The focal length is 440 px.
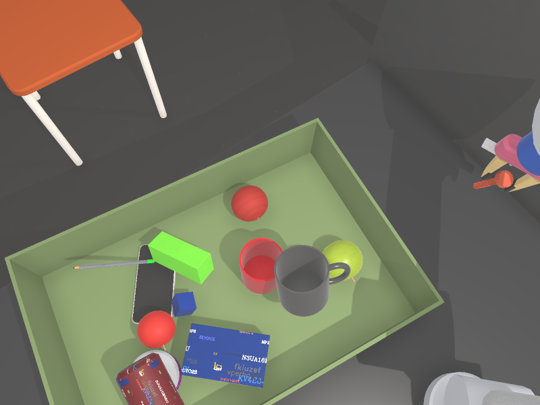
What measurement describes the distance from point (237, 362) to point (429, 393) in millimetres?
331

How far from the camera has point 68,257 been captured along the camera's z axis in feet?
2.651

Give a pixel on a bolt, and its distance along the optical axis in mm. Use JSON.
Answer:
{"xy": [499, 179], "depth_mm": 719}

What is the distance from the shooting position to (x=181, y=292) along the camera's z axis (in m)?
0.816

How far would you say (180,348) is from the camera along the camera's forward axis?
0.775 m

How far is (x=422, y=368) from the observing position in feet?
2.540

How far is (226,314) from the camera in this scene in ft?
2.628

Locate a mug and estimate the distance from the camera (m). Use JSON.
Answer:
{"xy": [259, 264], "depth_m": 0.836}

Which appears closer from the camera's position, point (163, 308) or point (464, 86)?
point (163, 308)

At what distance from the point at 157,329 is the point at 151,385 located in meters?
0.098

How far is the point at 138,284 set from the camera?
0.812 meters

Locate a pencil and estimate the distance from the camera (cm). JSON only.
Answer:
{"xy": [113, 264], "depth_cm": 76.9}

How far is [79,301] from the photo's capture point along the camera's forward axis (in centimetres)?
80.5

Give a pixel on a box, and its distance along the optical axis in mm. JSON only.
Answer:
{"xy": [226, 355], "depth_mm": 707}

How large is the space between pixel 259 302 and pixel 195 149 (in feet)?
3.413

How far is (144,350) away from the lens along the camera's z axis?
77.3cm

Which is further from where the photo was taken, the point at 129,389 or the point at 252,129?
the point at 252,129

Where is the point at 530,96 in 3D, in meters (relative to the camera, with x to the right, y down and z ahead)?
(0.448, -0.183, 0.750)

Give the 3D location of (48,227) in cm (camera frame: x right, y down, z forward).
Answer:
(-80.8, 9.2, 158.6)

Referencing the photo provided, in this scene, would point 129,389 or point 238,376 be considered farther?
point 238,376

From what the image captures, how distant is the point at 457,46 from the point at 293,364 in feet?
2.162
